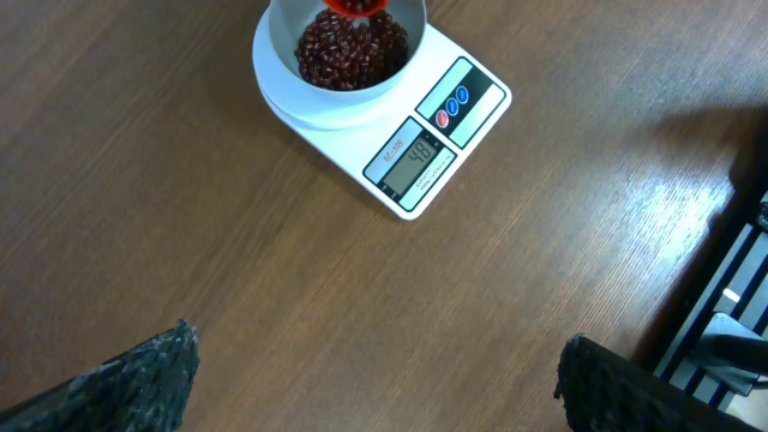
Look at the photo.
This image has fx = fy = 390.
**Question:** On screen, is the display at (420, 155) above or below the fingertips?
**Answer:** above

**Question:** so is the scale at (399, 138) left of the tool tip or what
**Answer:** nope

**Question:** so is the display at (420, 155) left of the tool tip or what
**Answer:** nope

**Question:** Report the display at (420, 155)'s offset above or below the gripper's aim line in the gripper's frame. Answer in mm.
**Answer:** 30 mm down

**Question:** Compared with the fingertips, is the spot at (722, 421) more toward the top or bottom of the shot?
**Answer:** bottom

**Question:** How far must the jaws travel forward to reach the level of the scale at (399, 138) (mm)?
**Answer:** around 267 mm

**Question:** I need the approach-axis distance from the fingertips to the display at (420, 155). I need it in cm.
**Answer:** around 26.1 cm

